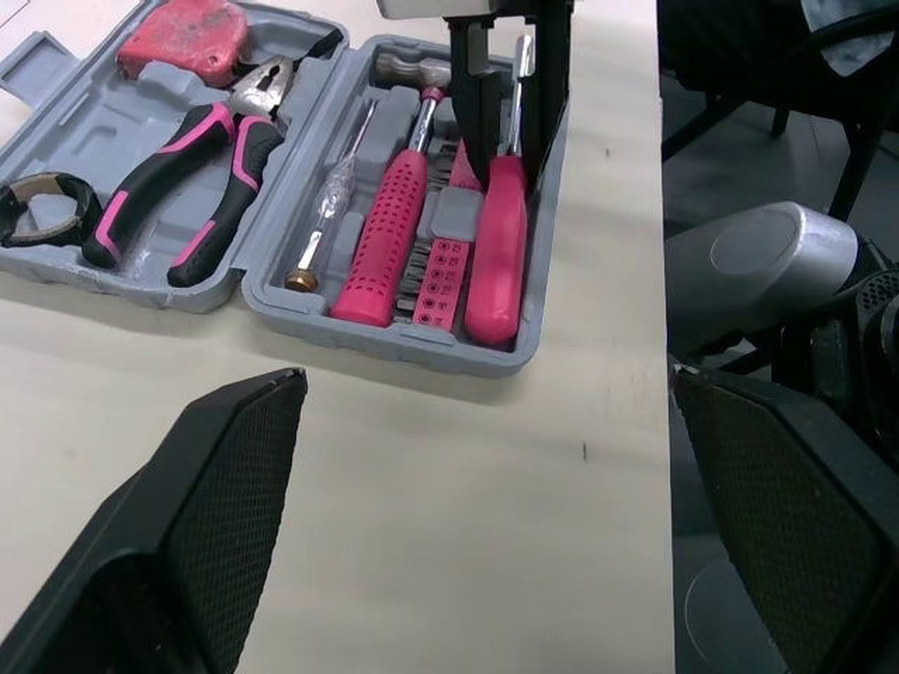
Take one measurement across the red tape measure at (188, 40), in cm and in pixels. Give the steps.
True size ≈ 5.9 cm
Opposite edges: (132, 34), (247, 47)
Size in the image = sqrt((247 - 132)^2 + (47 - 34)^2) = 116 px
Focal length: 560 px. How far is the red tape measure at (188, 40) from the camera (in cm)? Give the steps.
Depth = focal length * true size / size in the image = 560 * 5.9 / 116 = 28.5 cm
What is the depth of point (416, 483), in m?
0.202
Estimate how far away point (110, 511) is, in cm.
6.0
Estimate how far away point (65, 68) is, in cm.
27.0
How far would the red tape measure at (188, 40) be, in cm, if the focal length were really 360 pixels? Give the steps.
Depth = focal length * true size / size in the image = 360 * 5.9 / 116 = 18.3 cm
